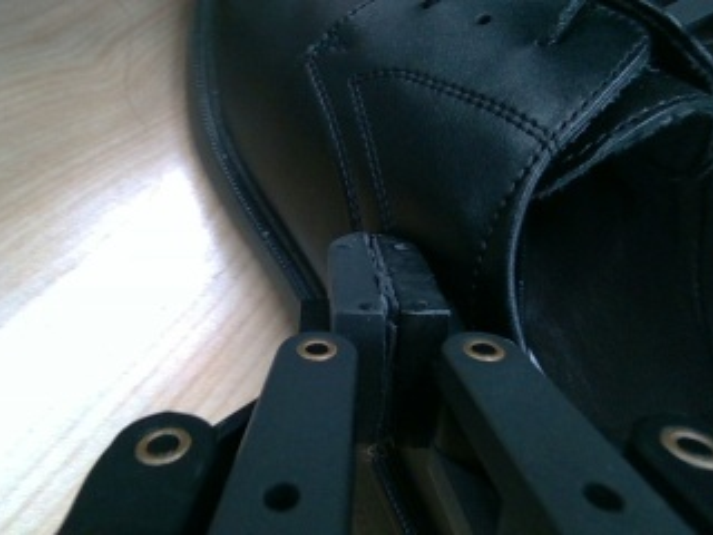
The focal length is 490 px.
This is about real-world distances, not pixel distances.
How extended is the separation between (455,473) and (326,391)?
2.5 centimetres

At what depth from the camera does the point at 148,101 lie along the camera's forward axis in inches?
6.48

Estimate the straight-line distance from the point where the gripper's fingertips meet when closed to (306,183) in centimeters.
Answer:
4.3

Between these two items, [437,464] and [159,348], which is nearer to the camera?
[437,464]

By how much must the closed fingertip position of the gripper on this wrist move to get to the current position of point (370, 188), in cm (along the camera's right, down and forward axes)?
(0.2, -2.1, 0.5)

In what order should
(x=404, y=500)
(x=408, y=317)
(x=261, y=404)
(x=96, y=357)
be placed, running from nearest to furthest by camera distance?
(x=261, y=404) → (x=408, y=317) → (x=404, y=500) → (x=96, y=357)

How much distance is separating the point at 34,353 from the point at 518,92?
133 mm

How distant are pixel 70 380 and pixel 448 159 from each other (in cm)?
11.2

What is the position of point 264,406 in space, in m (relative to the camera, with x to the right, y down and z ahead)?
(-0.012, 0.018, 0.062)

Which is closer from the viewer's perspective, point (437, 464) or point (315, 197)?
point (437, 464)

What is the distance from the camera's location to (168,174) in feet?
0.518

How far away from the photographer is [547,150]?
0.289 feet

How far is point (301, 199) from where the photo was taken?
0.480 feet

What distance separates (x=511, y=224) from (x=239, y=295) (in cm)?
9.3

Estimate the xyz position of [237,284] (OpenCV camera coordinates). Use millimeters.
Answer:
(-39, 5, 155)

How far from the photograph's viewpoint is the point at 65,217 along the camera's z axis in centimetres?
13.9

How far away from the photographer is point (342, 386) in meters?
0.067

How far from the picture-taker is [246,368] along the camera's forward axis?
0.481ft

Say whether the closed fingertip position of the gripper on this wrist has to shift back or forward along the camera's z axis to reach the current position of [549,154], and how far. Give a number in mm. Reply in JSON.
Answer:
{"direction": "back", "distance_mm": 24}

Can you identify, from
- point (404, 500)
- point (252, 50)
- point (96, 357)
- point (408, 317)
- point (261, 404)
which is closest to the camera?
point (261, 404)

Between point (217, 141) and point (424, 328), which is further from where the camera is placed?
point (217, 141)

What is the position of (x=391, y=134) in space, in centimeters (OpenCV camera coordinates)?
(0.8, -3.0, 10.9)

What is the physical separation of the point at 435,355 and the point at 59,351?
10.3 centimetres

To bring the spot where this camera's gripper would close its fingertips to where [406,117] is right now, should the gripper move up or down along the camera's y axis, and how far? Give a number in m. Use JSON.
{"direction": "up", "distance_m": 0.035}

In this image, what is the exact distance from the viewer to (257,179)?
164 mm

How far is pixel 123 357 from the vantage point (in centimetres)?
13.2

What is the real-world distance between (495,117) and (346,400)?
0.202ft
